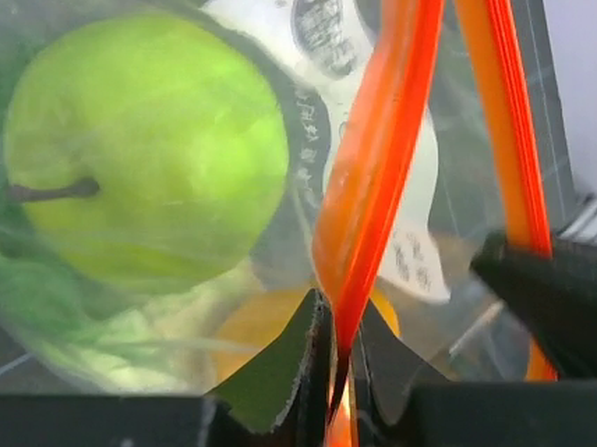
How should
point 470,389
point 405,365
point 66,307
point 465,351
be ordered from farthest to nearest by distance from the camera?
point 465,351 → point 66,307 → point 405,365 → point 470,389

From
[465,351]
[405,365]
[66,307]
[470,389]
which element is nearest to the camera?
[470,389]

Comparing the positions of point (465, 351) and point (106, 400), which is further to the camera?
point (465, 351)

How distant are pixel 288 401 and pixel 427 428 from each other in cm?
4.4

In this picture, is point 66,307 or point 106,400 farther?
point 66,307

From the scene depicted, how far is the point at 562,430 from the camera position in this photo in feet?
0.101

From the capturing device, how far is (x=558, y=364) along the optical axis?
0.150 metres

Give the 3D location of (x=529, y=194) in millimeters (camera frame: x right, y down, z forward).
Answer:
(63, -8, 144)

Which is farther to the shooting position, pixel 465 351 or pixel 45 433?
pixel 465 351

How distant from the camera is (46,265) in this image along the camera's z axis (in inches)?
11.15

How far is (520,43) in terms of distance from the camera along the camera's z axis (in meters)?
0.555

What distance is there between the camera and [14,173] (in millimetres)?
280

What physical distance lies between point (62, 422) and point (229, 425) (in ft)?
0.038

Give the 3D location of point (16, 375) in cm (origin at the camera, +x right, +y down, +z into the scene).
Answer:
(-13.6, 7.4, 27.6)

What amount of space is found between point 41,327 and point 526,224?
240mm

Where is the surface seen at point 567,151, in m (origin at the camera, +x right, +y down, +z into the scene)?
(0.322, -0.088, 0.631)

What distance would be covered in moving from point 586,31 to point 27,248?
0.618 meters

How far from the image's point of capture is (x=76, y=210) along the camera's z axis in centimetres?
28.0

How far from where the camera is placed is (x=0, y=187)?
0.278m

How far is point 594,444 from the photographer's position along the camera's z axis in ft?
0.099

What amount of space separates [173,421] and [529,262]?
4.88 inches

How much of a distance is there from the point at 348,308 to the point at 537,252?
54 mm

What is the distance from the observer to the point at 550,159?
60.6 centimetres
